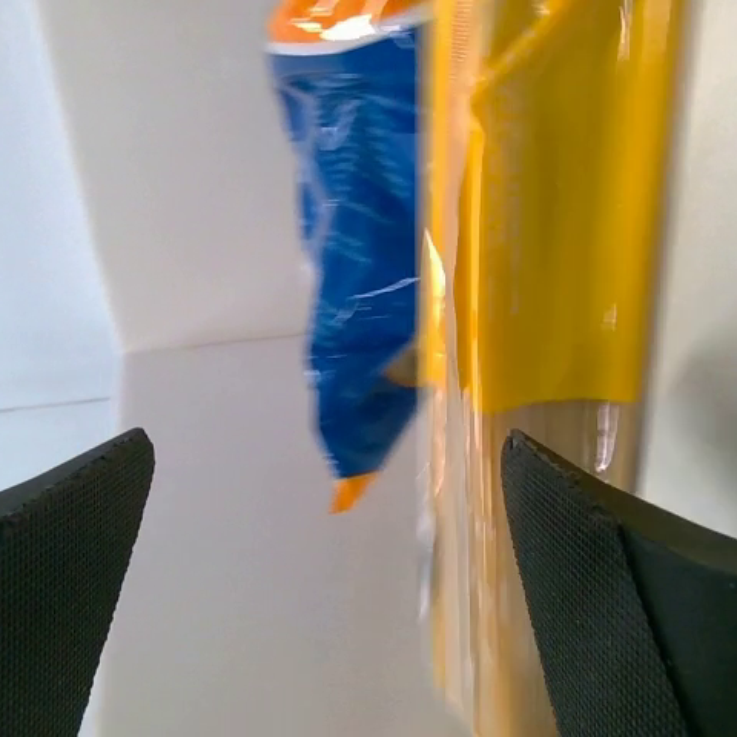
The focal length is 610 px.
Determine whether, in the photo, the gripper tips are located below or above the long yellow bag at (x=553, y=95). below
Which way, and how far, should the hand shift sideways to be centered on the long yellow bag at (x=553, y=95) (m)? right by 0.057 meters
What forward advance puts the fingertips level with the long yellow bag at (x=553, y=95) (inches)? 2.6 inches
